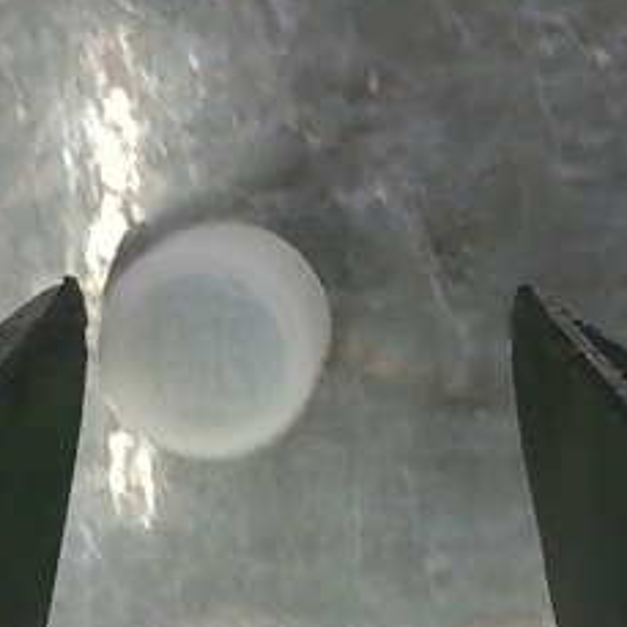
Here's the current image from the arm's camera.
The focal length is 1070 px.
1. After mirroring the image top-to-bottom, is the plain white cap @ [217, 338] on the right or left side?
left
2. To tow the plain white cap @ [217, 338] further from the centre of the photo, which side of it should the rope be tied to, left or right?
left
